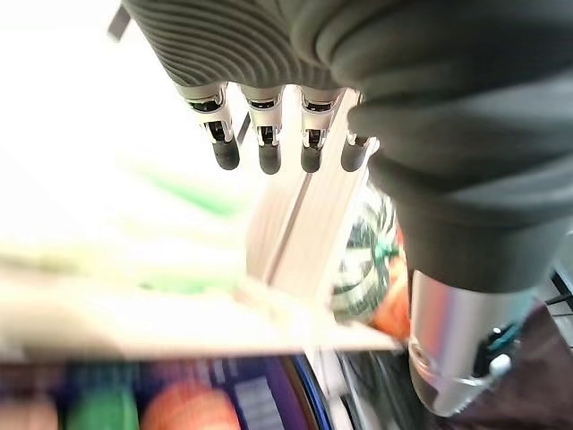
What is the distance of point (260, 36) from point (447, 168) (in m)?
0.048

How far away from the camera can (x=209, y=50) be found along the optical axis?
0.070 m

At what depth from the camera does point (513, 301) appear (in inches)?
2.37

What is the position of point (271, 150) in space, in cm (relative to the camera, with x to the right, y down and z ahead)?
(-1.2, -4.7, 16.2)

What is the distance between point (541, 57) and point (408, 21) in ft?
0.058

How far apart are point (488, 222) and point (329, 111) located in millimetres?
99

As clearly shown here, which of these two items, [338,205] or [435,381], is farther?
[338,205]

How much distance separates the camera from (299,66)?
0.073 metres

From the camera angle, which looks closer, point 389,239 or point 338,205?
point 338,205

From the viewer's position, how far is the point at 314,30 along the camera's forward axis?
51 mm

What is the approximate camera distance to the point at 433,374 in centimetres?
7.9

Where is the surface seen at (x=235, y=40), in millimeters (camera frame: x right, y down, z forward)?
(-13, -43, 64)

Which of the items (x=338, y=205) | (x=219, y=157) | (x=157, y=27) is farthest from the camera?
(x=338, y=205)

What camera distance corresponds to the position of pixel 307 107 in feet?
0.430

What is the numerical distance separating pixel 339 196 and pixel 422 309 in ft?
0.751

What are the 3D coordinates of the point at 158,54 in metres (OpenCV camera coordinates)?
(-0.036, -0.048, 0.077)

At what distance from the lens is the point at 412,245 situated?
0.068 m

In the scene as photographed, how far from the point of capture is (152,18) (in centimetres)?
6.4

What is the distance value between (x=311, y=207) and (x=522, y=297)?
0.256 meters

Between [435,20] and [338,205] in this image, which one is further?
[338,205]

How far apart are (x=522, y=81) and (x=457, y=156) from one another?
0.012 m

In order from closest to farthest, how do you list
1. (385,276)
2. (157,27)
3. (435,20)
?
(435,20) → (157,27) → (385,276)

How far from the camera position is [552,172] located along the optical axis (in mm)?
44
